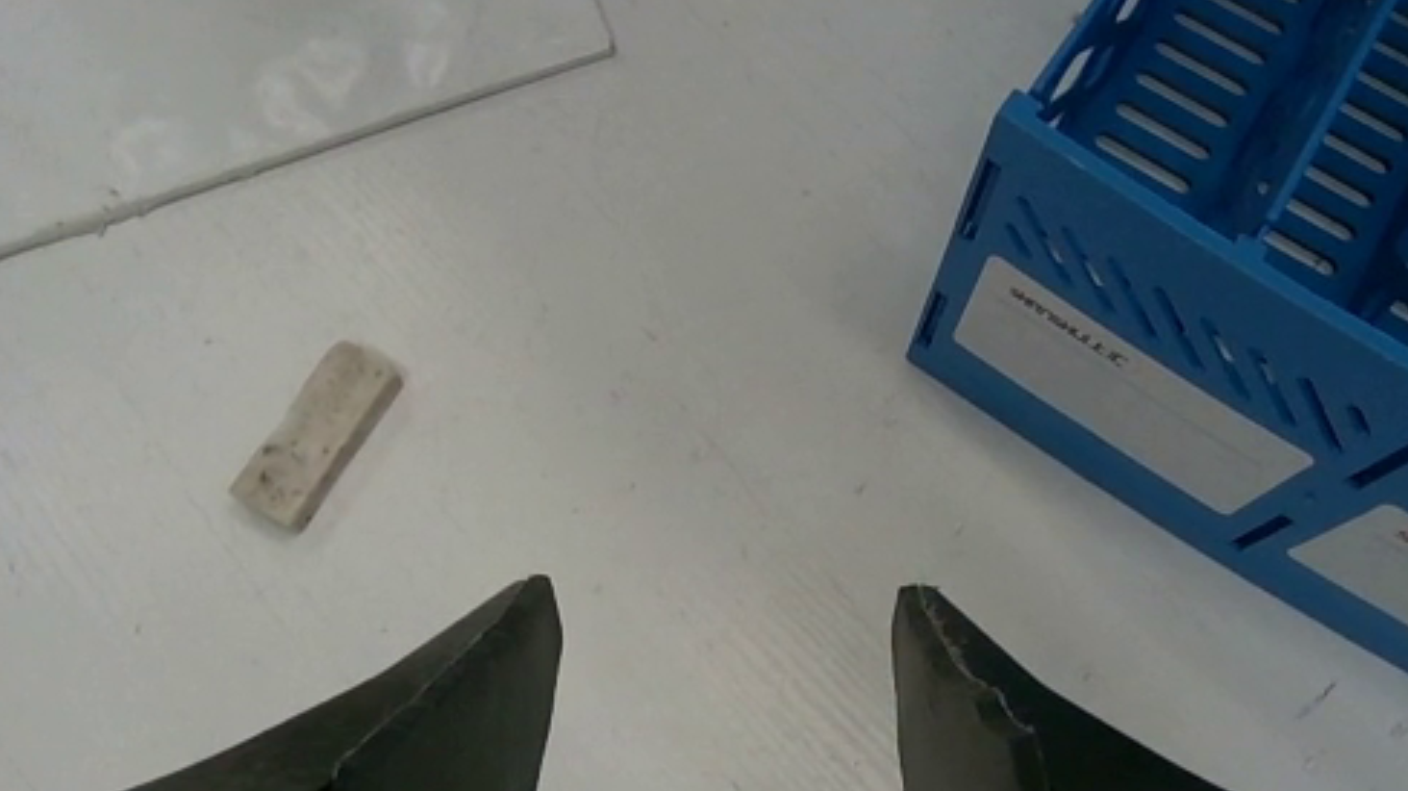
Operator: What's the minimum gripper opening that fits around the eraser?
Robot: 23 mm
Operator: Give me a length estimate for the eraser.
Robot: 57 mm
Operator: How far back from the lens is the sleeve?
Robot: 363 mm
